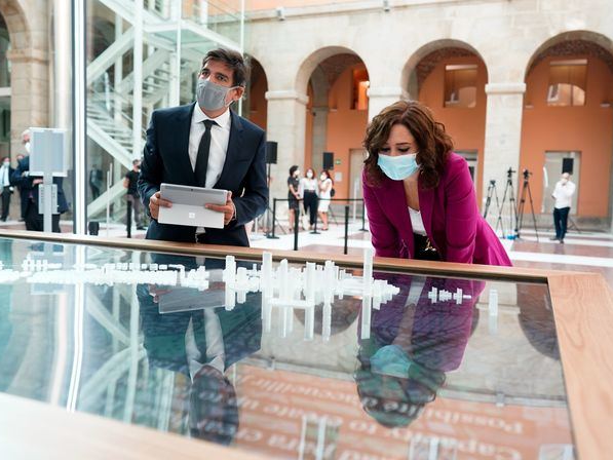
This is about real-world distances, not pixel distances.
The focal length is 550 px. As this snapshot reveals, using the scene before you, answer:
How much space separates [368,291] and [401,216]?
976mm

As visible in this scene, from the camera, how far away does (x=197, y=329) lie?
3.50 feet

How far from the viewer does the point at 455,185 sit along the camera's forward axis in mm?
2311

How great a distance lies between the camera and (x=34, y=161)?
5634 mm

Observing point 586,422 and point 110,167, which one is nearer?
point 586,422

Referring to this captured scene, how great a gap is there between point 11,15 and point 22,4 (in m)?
0.39

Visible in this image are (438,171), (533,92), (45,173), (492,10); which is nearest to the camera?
(438,171)

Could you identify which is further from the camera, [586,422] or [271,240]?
[271,240]

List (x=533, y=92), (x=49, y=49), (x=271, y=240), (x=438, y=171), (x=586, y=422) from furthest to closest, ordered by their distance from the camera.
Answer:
(x=533, y=92) → (x=49, y=49) → (x=271, y=240) → (x=438, y=171) → (x=586, y=422)

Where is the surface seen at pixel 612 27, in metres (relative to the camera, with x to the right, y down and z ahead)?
(7.48, -4.96, 13.59)

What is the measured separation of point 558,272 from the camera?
1.90 meters

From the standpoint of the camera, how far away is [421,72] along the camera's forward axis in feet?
63.7

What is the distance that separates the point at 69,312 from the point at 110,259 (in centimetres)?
88

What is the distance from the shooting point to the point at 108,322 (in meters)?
1.09

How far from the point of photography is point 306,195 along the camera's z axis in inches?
510

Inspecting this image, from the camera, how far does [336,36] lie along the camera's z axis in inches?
623

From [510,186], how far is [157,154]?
12.7 metres

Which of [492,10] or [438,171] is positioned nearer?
[438,171]

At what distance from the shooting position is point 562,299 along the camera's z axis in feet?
4.76

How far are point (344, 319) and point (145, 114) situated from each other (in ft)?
38.6

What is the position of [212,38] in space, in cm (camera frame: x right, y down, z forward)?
(-222, -451, 1303)

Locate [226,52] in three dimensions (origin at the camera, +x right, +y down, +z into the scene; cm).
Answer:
(-38, -84, 262)

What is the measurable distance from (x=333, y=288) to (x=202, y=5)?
492 inches
